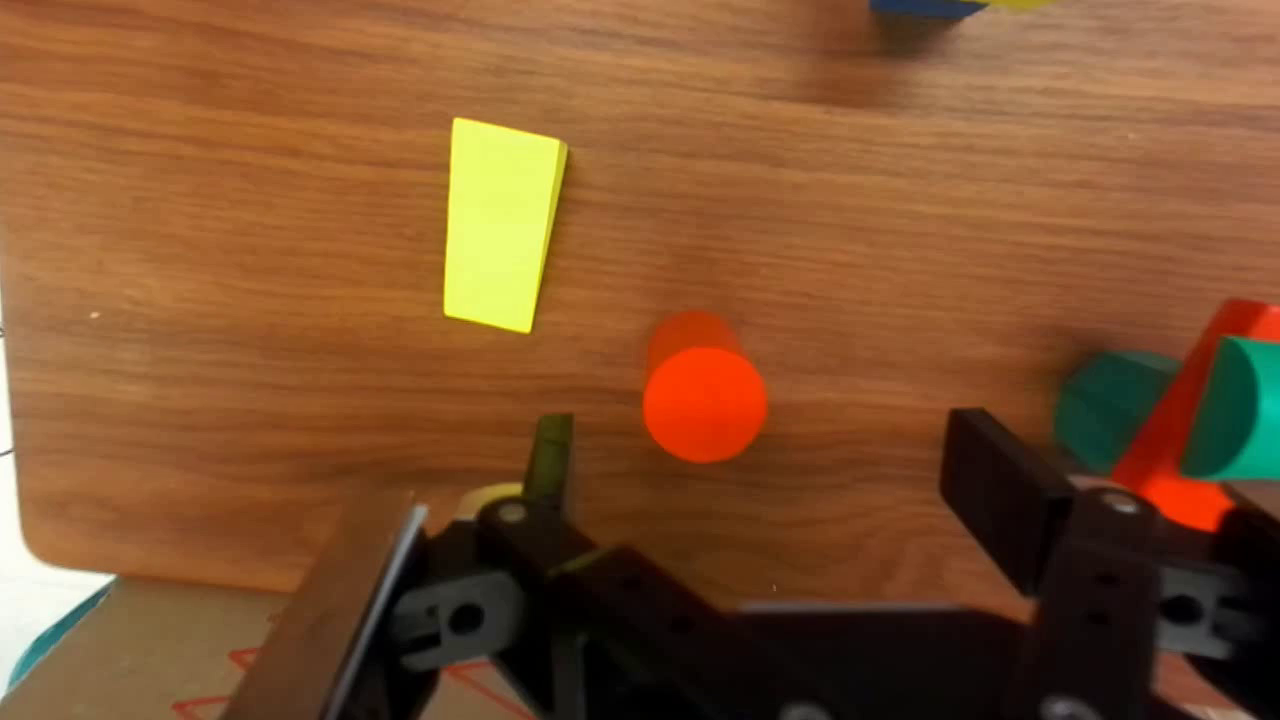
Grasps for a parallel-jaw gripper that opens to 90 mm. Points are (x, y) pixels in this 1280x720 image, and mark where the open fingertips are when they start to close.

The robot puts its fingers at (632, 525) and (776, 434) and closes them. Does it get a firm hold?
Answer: No

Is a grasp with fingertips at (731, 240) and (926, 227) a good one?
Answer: No

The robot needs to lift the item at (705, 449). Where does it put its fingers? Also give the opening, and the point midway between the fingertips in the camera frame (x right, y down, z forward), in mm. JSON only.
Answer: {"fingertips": [[609, 381], [790, 364]], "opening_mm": 50, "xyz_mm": [16, 3, 203]}

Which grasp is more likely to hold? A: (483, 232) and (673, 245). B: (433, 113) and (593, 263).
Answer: B

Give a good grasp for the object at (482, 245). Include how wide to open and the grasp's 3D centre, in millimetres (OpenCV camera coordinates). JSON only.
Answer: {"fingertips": [[426, 213], [585, 250]], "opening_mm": 52, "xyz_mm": [-43, -41, 233]}

